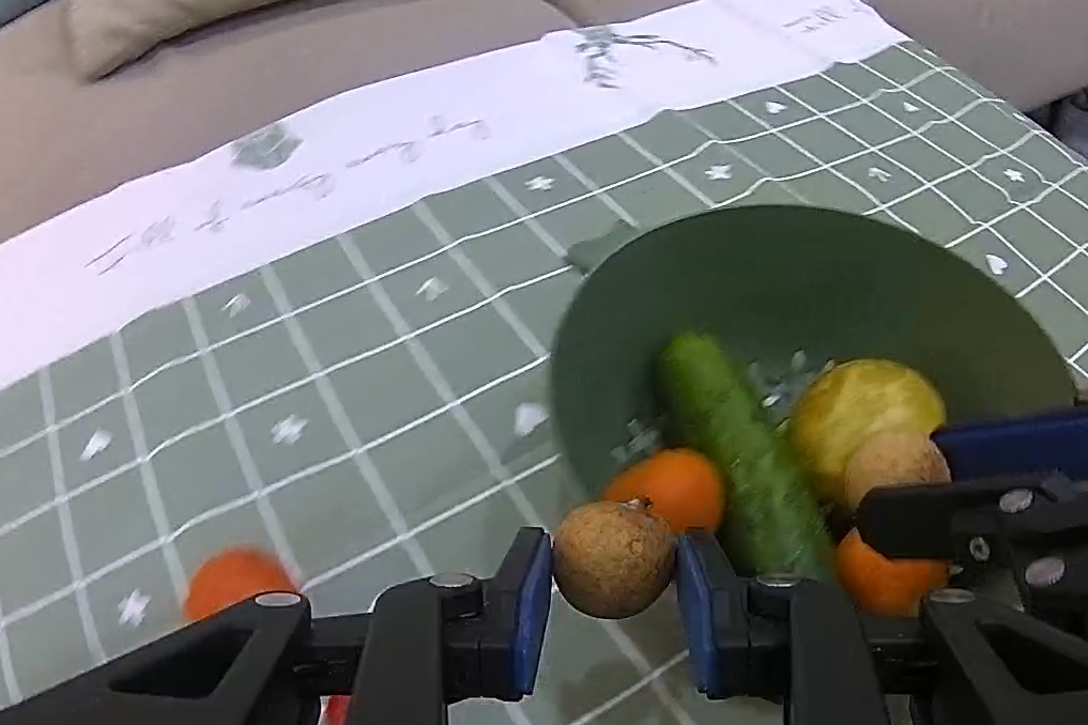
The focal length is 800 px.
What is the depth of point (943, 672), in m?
0.086
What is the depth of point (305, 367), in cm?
36.2
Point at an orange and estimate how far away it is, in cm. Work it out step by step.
Pixel: (682, 486)
Opposite edges: (631, 467), (724, 509)
Span in pixels = √((724 − 631)² + (509 − 467)²) = 102 px
Physical span ≈ 3.4 cm
Distance = focal length × physical span ÷ span in pixels = 800 × 3.4 ÷ 102 = 26.7 cm
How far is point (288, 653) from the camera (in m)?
0.083
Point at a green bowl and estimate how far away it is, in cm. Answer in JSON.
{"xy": [794, 288], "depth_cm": 34.5}
